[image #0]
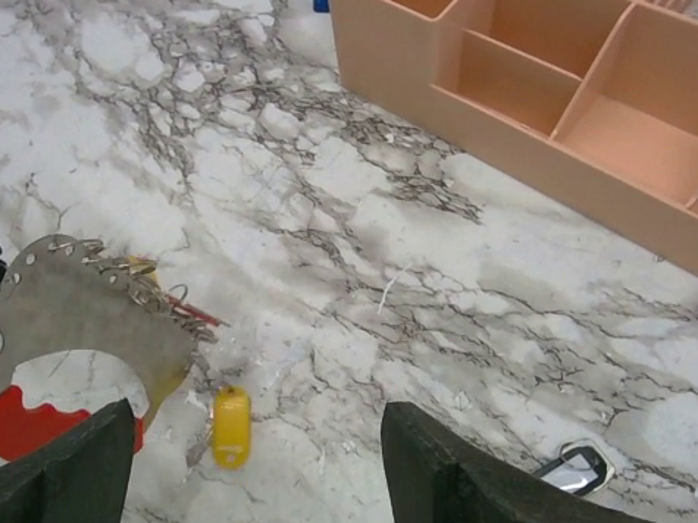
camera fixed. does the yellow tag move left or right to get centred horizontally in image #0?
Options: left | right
right
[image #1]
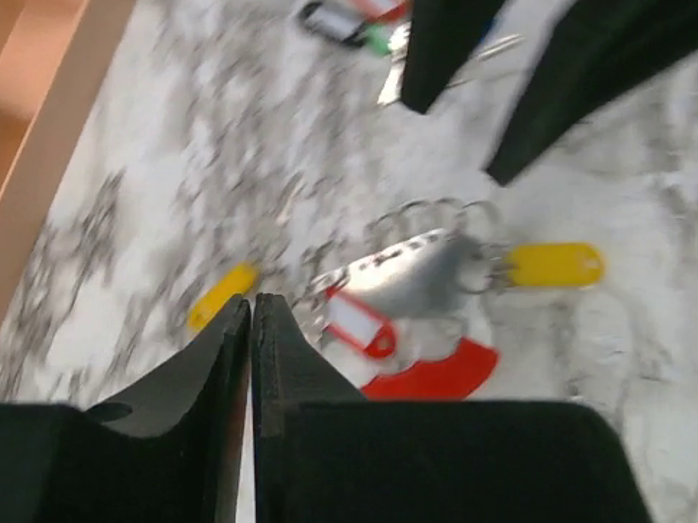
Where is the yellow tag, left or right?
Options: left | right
right
